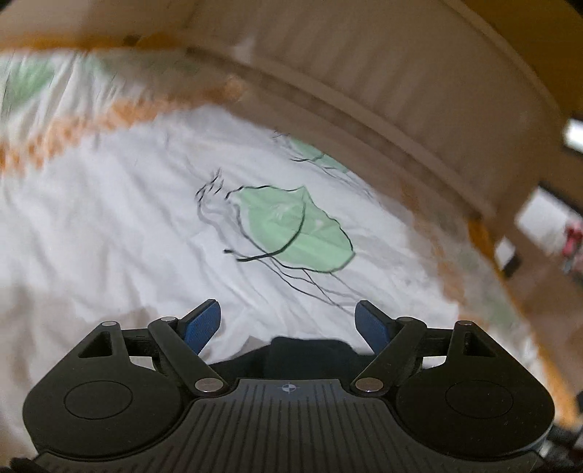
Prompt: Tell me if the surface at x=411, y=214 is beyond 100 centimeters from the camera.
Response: no

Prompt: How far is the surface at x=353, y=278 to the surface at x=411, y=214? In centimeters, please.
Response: 52.8 centimeters

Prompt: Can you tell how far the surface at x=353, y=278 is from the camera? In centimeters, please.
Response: 38.3 centimeters

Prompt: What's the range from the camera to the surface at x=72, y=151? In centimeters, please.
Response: 27.0 centimeters

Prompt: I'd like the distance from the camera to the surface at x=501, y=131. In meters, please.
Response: 0.898 meters

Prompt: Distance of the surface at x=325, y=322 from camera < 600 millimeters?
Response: yes

